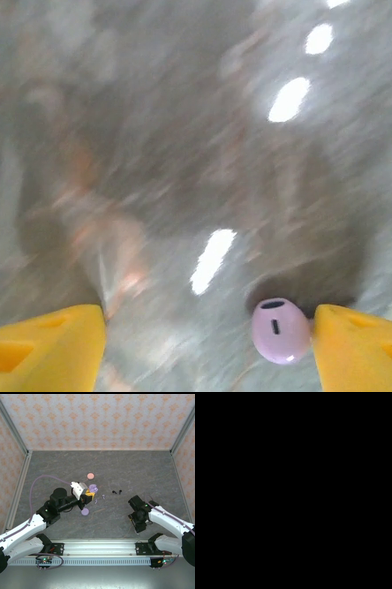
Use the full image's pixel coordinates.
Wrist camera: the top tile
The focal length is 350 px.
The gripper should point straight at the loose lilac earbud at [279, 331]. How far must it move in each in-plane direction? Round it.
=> 2 cm to the right / 0 cm down
